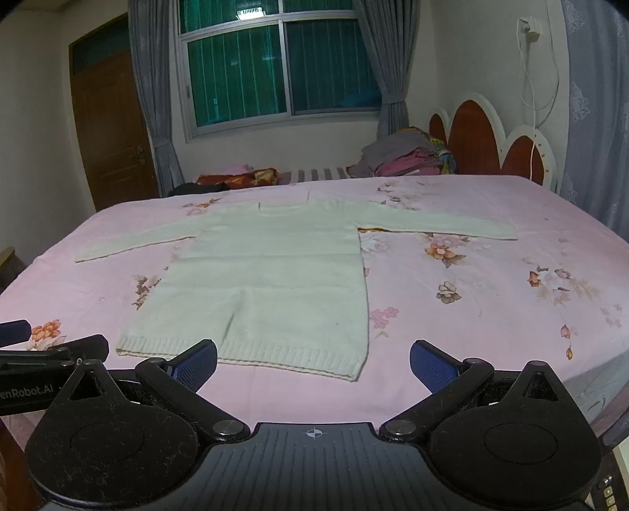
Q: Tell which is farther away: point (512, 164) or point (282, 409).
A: point (512, 164)
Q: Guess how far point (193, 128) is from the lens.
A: 203 cm
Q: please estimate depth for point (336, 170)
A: 215 cm
